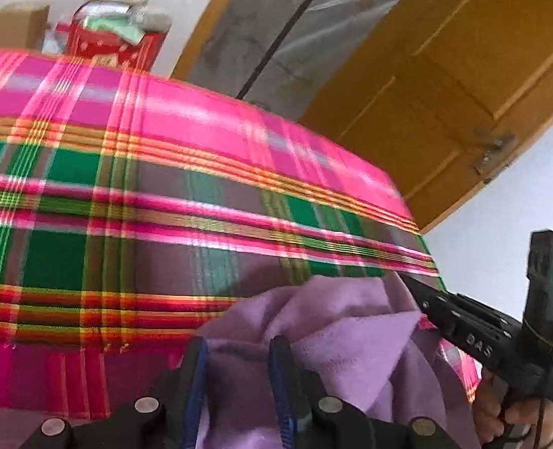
[request] how far away is the wooden door at 472,84 from the camera in this shot
A rough figure will do. Reply in plain English.
[reply] The camera is 88 cm from the wooden door at 472,84.
[request] How far does the camera sit from the spot at pixel 403,250? A rough figure will do. Reply in plain English.
[reply] I'd say 39 cm.
[request] Depth of the spot at pixel 191,157 from the viewer? A rough figure will do. Reply in plain English.
[reply] About 25 cm.
